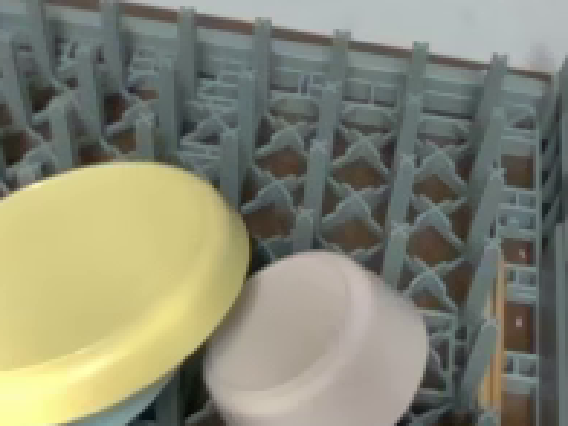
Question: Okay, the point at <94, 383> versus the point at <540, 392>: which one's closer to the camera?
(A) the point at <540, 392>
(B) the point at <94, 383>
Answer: B

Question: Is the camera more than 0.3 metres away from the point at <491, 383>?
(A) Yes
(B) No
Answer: A

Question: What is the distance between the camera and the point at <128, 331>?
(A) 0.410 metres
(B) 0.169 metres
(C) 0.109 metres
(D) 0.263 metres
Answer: A

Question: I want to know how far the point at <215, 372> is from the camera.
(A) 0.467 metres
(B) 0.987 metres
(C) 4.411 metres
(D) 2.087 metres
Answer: A

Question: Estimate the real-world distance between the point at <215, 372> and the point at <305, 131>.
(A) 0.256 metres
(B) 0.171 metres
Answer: A

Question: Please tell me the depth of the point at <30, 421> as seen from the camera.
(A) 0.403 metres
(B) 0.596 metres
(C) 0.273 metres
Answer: A

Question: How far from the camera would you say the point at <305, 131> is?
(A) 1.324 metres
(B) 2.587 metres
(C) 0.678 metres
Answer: C

